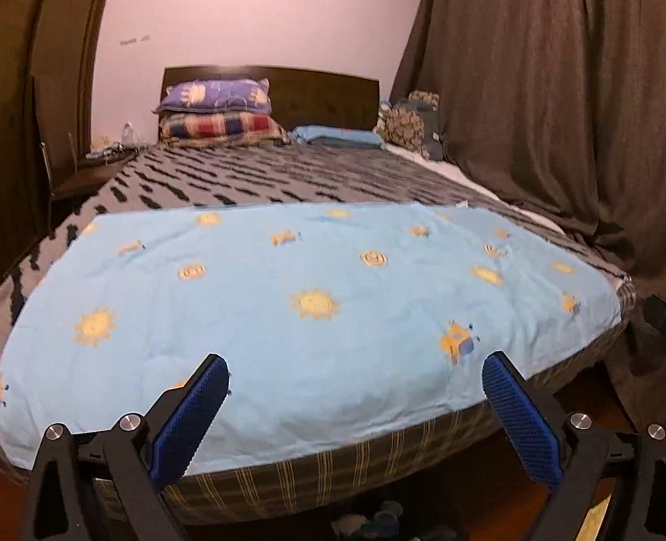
**Question:** Compute the depth of the bed at (x=302, y=176) in camera coordinates.
**Answer:** It's 1004 mm away.

**Question:** Which lies at a shorter distance from the camera: the spot at pixel (x=148, y=125) or the spot at pixel (x=412, y=426)?
**Answer:** The spot at pixel (x=412, y=426) sits closer.

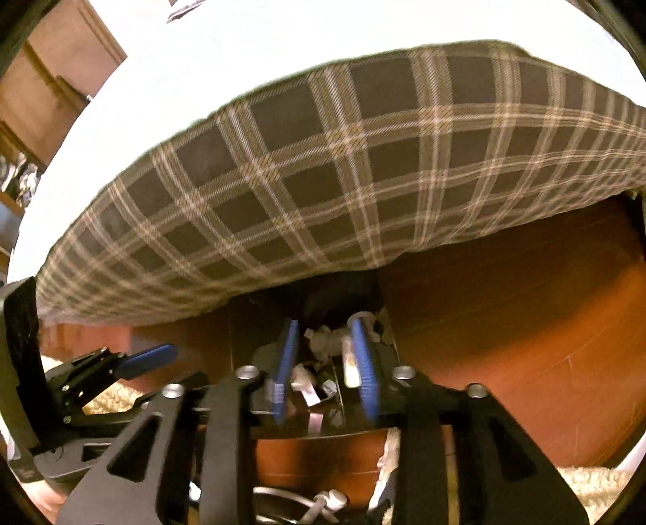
**Question:** Compute the depth of the white sheet at (x=242, y=61) in camera coordinates.
**Answer:** It's 66 mm away.

**Question:** Which lies at a shorter distance from the camera: the spot at pixel (x=175, y=273) or the spot at pixel (x=416, y=88)?
**Answer:** The spot at pixel (x=416, y=88) sits closer.

